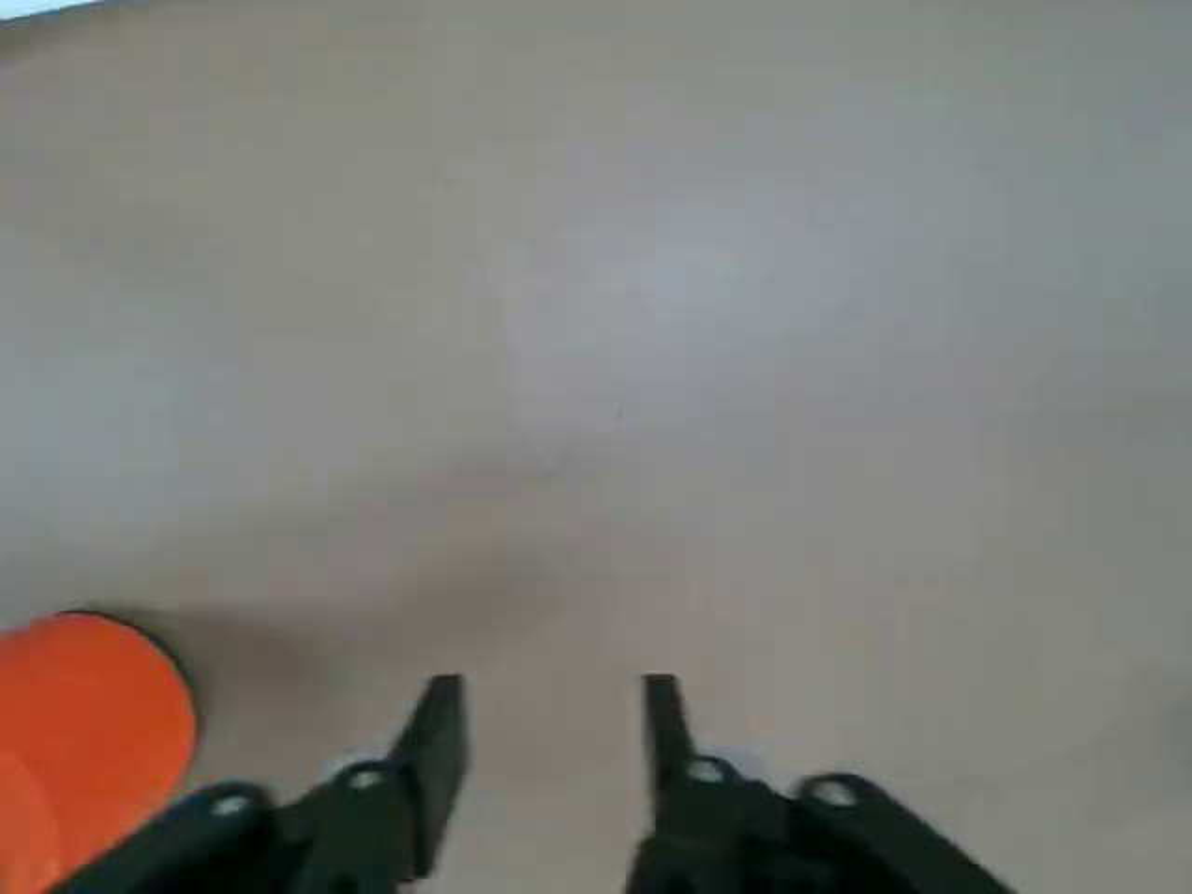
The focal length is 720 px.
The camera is fifty-eight centimetres above the tabletop.
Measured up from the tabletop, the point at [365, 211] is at zero centimetres.
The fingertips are forty-three centimetres off the tabletop.
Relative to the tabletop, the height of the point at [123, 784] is eleven centimetres.
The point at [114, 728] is ten centimetres above the tabletop.
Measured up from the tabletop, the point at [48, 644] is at eight centimetres.
